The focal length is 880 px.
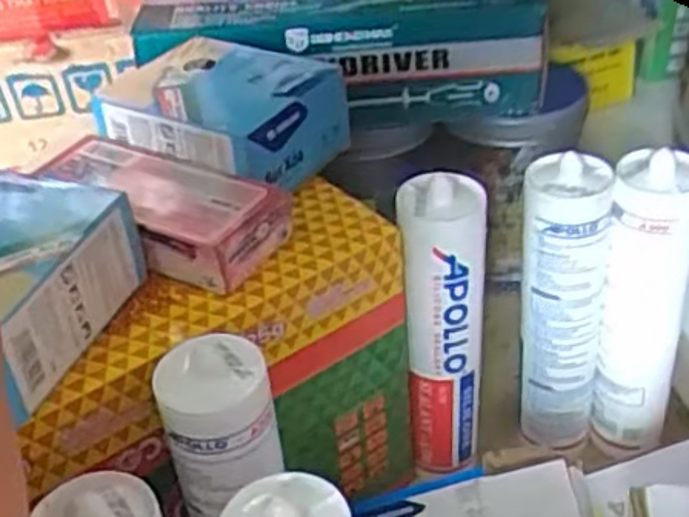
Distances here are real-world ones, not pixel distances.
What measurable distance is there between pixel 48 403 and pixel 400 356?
21.3 cm

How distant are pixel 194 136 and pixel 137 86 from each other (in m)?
0.077

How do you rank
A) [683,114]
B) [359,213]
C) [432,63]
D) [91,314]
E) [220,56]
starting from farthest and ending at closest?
[683,114]
[432,63]
[220,56]
[359,213]
[91,314]

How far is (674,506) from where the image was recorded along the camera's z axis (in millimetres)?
432

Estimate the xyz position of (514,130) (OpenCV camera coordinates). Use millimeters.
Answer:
(123, -93, 633)

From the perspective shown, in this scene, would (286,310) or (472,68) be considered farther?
(472,68)

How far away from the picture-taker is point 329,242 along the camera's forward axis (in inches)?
17.94

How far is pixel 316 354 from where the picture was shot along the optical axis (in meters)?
0.465

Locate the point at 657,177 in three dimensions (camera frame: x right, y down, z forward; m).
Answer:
(0.173, -0.045, 0.482)

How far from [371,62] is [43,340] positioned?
1.072 ft

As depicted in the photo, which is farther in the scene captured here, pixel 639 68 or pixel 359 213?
pixel 639 68

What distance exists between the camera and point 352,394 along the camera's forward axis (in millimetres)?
501

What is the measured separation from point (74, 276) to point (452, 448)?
0.281m

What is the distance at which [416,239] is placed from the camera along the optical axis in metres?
0.463

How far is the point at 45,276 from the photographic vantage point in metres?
0.371

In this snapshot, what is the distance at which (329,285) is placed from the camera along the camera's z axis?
1.471 feet

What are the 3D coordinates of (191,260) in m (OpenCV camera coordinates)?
(-0.074, 0.001, 0.427)

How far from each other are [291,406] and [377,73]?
0.251 m

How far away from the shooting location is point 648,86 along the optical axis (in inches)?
32.88

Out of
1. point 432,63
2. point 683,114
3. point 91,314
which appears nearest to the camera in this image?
point 91,314

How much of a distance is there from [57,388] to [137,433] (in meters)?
0.047

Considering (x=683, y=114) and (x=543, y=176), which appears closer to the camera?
(x=543, y=176)

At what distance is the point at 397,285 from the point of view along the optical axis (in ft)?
1.582
